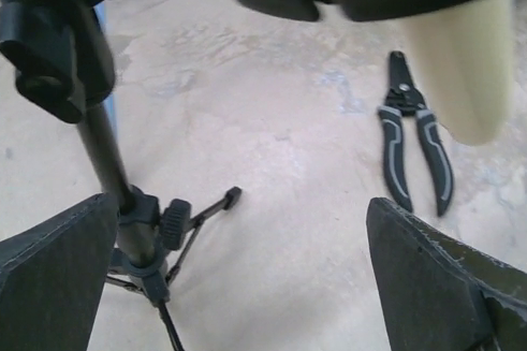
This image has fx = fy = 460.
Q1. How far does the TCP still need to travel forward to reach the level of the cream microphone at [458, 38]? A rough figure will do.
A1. 3 cm

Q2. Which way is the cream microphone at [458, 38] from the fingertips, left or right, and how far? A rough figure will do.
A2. 7 cm to the right

